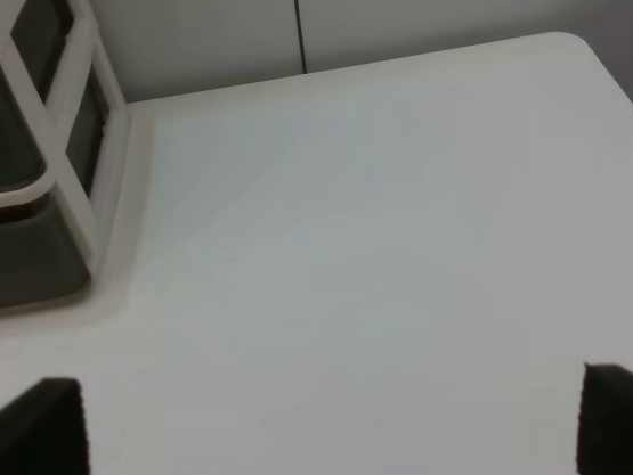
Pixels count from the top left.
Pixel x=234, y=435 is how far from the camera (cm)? 42 centimeters
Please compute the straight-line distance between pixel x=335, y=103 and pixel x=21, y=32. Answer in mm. 296 millimeters
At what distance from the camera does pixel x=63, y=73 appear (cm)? 55 centimeters
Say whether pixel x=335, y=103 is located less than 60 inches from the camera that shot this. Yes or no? yes
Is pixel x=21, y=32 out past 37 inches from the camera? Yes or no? no
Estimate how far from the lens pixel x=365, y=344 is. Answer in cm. 45 centimeters
